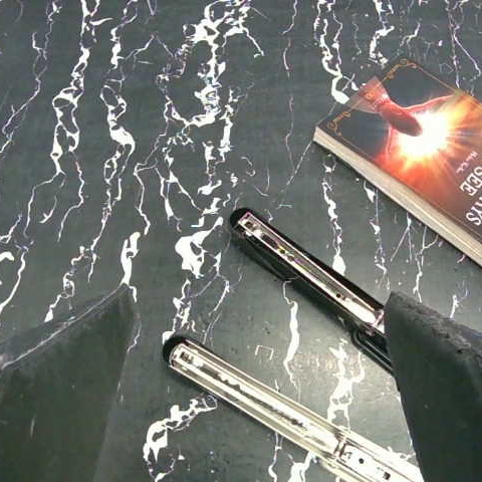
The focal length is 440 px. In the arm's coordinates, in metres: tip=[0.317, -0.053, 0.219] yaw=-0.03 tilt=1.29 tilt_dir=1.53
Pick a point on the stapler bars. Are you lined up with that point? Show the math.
Stapler bars: pixel (263, 351)
Where the gripper would land, going straight down: (253, 372)
Gap right in the picture ≈ 0.008 m
Gap up in the picture ≈ 0.015 m
Picture right, in the arm's axes = (cos(yaw), sin(yaw)) = (cos(-0.03), sin(-0.03)) = (1.000, -0.030)
Picture up, in the arm's axes = (-sin(yaw), cos(yaw)) = (0.030, 1.000)
Move = gap right * picture right + gap up * picture up = 0.008 * (1.000, -0.030) + 0.015 * (0.030, 1.000) = (0.008, 0.015) m
Target = tip + move = (0.317, -0.053) + (0.008, 0.015) = (0.325, -0.038) m
Distance to move = sqrt(0.008^2 + 0.015^2) = 0.017 m
Lined up (within 0.02 m)? 0.017 < 0.02, so yes
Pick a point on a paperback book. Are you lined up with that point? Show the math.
Paperback book: pixel (457, 166)
Where the gripper would land, going straight down: (253, 372)
Gap right in the picture ≈ 0.185 m
Gap up in the picture ≈ 0.179 m
Picture right, in the arm's axes = (cos(yaw), sin(yaw)) = (cos(-0.03), sin(-0.03)) = (1.000, -0.030)
Picture up, in the arm's axes = (-sin(yaw), cos(yaw)) = (0.030, 1.000)
Move = gap right * picture right + gap up * picture up = 0.185 * (1.000, -0.030) + 0.179 * (0.030, 1.000) = (0.190, 0.173) m
Target = tip + move = (0.317, -0.053) + (0.190, 0.173) = (0.507, 0.120) m
Distance to move = sqrt(0.190^2 + 0.173^2) = 0.257 m
Lined up (within 0.02 m)? 0.257 >= 0.02, so no
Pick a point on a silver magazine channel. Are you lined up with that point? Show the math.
Silver magazine channel: pixel (287, 408)
Where the gripper would land, going straight down: (253, 372)
Gap right in the picture ≈ 0.024 m
Gap up in the picture ≈ -0.027 m
Picture right, in the arm's axes = (cos(yaw), sin(yaw)) = (cos(-0.03), sin(-0.03)) = (1.000, -0.030)
Picture up, in the arm's axes = (-sin(yaw), cos(yaw)) = (0.030, 1.000)
Move = gap right * picture right + gap up * picture up = 0.024 * (1.000, -0.030) + (-0.027) * (0.030, 1.000) = (0.023, -0.028) m
Target = tip + move = (0.317, -0.053) + (0.023, -0.028) = (0.340, -0.081) m
Distance to move = sqrt(0.023^2 + (-0.028)^2) = 0.036 m
Lined up (within 0.02 m)? 0.036 >= 0.02, so no
